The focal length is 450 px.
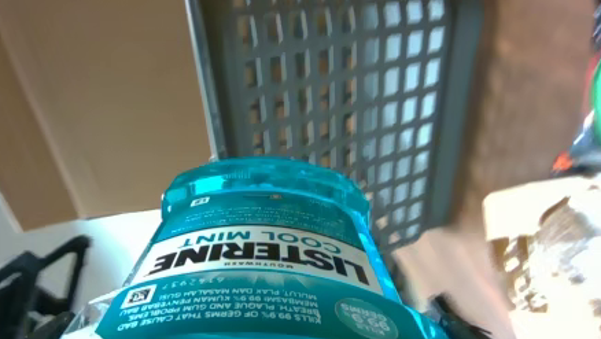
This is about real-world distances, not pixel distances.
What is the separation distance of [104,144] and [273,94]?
0.56 metres

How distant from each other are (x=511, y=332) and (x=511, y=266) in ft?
0.38

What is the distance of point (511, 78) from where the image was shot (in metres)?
0.43

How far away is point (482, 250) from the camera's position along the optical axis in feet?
1.73

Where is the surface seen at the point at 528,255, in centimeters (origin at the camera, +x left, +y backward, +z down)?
(-19.9, -40.8, 7.6)

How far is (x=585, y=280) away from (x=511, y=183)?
0.13m

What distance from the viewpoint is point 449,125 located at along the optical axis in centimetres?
50.7

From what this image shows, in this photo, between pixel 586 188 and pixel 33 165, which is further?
pixel 33 165

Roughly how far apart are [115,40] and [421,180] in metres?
0.56

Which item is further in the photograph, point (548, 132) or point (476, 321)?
point (476, 321)

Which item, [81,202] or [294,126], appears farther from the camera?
[81,202]

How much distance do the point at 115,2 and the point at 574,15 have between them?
0.65 metres

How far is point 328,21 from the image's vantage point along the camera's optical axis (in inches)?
15.69

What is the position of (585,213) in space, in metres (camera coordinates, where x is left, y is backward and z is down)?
(-0.212, -0.351, 0.033)

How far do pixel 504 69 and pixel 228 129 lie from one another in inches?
10.40

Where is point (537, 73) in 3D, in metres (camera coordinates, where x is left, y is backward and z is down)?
(-0.199, -0.394, -0.081)

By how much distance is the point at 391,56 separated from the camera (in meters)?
0.43

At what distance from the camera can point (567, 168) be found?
343mm

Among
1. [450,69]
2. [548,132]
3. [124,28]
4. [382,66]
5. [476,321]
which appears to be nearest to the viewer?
[548,132]

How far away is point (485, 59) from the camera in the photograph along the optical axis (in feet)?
1.51

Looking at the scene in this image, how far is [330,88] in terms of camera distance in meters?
0.43

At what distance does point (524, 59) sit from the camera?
40.6 centimetres

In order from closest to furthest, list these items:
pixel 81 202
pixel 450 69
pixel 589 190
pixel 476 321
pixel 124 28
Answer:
pixel 589 190, pixel 450 69, pixel 476 321, pixel 124 28, pixel 81 202
